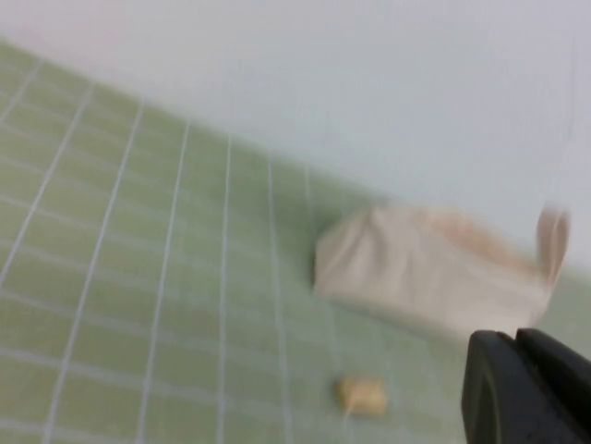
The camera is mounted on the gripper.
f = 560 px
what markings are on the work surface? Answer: white grid lines
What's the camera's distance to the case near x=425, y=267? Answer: around 44.7 cm
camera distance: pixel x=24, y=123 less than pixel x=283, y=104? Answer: yes
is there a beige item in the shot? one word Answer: Yes
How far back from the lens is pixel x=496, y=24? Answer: around 56.4 cm
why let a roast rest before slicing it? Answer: Resting helps the meat keep its juices when it's cut.
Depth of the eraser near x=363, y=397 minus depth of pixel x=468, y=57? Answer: around -18.3 cm
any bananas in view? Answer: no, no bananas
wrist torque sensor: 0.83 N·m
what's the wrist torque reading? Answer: 0.83 N·m
